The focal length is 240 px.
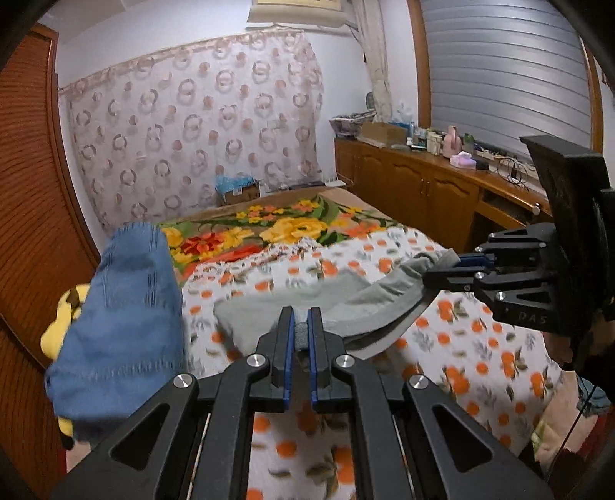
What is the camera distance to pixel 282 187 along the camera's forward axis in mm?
2034

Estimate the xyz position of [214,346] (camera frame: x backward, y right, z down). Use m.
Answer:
(-0.281, -0.113, 0.114)

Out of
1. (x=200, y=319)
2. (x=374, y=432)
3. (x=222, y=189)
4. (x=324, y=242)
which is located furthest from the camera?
(x=222, y=189)

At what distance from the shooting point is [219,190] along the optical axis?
69.44 inches

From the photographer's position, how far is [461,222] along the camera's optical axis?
1133 millimetres

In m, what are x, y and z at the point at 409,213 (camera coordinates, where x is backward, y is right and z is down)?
(-1.522, 0.757, -0.312)

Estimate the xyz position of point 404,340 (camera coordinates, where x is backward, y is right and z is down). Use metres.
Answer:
(-0.267, 0.131, 0.104)

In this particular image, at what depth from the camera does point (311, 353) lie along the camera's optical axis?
0.09m

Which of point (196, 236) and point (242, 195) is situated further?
point (242, 195)

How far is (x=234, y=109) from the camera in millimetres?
1566

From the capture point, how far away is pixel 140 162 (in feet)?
4.78

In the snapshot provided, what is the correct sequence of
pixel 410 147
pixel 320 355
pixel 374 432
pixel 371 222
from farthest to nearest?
pixel 410 147 > pixel 371 222 > pixel 320 355 > pixel 374 432

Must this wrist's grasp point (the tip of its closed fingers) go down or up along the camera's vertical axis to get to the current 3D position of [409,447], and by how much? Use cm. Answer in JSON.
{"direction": "down", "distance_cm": 2.0}

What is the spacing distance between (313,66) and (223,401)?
2.27 metres

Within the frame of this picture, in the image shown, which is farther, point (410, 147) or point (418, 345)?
point (410, 147)

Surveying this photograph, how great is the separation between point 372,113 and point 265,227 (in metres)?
1.50

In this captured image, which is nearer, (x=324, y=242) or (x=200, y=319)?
(x=200, y=319)

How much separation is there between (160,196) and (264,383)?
6.675ft

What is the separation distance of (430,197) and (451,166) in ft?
0.81

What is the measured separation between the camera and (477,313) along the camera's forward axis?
11.06 inches

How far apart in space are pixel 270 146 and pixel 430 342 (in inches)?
76.25

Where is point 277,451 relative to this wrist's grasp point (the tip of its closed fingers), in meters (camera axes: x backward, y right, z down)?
(-0.042, -0.023, 0.150)

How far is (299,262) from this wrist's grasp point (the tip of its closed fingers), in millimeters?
285

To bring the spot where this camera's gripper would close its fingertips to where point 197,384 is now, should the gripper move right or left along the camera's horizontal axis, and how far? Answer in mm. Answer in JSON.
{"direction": "left", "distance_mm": 33}

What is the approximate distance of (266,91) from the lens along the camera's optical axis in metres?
1.57

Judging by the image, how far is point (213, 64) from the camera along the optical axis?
1.29 metres

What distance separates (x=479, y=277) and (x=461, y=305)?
0.21m
